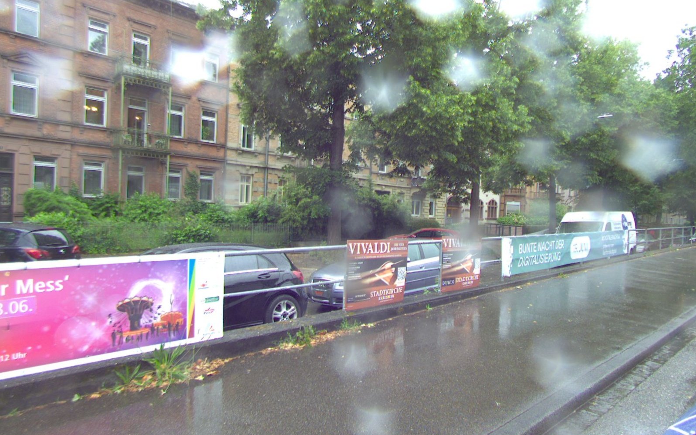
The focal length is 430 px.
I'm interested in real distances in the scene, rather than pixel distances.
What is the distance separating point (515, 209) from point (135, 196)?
4437cm

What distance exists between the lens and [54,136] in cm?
2078

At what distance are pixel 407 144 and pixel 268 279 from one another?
7.58 meters

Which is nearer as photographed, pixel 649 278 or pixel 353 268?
pixel 353 268

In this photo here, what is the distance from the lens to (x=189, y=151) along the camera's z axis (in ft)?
84.0

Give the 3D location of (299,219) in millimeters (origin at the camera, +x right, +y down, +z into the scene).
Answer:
(-2547, 110, 22467)

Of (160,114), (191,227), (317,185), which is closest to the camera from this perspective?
(317,185)

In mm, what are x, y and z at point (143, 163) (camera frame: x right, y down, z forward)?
(-11432, -2879, 23867)

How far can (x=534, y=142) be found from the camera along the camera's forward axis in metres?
21.7

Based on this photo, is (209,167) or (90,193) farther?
(209,167)

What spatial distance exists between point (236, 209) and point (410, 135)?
697 inches

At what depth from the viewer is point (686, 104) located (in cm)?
3254

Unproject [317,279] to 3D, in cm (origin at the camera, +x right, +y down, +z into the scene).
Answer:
(-64, 123, 889)

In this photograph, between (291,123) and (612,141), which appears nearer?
(291,123)

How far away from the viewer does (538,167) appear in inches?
841

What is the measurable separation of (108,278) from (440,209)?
42.2 meters

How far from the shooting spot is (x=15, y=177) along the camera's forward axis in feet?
64.9

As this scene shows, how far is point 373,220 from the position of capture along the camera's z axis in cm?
2652

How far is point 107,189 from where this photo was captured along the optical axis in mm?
22597

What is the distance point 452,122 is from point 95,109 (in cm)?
2434

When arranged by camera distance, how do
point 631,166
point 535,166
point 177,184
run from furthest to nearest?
point 631,166 > point 177,184 > point 535,166

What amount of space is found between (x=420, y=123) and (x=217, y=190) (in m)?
18.2

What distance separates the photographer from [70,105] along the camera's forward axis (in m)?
21.2
